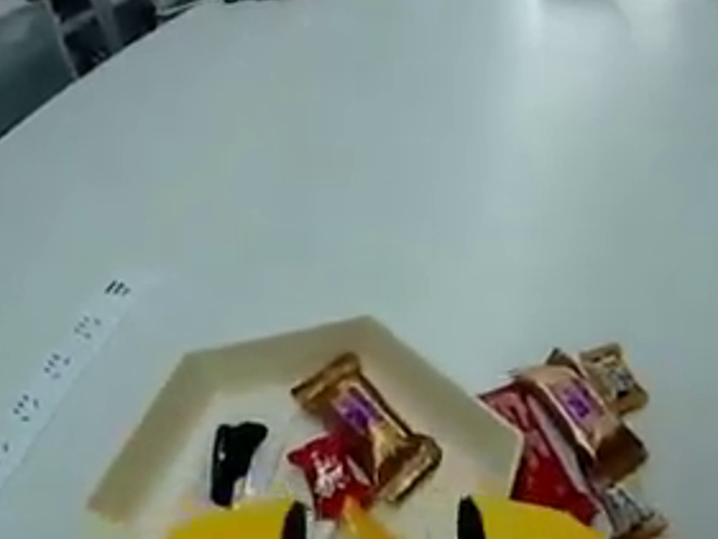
sensor-to-white tray at 164,422 distance	0.282 m
3D dist the white tray at 164,422 to the counter at 387,164	0.295 m
the surface at 49,162 observed depth	0.645 m
lens-to-counter at 387,164 distance	0.474 m
Distance (the surface at 514,136, the surface at 164,34)	0.868 m
the surface at 714,348 distance from lens	0.274 m
the surface at 466,14 vs the surface at 514,136 farther	the surface at 466,14
the surface at 622,430 depth estimate	0.238 m
